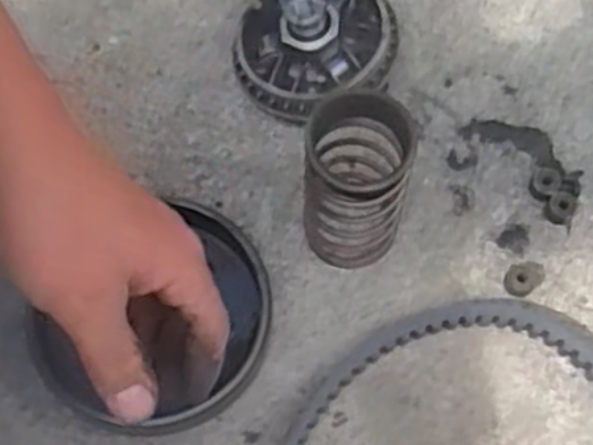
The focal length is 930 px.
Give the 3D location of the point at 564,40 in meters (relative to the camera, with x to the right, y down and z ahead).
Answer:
(0.178, -0.121, 0.617)

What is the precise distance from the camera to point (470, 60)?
2.016ft

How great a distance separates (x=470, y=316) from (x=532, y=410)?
0.212ft

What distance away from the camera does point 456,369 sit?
21.34 inches

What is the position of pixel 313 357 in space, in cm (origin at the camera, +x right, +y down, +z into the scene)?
(1.0, 7.9, 54.5)

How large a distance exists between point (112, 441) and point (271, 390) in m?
0.09

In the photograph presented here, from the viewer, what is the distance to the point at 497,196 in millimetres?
581

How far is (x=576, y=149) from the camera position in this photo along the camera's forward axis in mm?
588

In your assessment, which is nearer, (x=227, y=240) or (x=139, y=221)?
(x=139, y=221)

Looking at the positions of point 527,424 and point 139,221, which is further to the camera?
point 527,424

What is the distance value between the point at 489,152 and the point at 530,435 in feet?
0.58

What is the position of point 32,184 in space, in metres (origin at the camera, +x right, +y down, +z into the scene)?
(-0.105, -0.015, 0.374)

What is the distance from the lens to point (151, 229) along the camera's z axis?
0.40m

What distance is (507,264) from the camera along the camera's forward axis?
565mm

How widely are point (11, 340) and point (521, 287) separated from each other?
300mm

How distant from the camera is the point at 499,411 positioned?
1.753 ft

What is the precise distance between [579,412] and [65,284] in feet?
1.02

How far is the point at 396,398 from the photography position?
0.54 meters

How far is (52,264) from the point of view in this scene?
378mm

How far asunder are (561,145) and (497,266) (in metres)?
0.09

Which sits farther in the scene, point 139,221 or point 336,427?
point 336,427
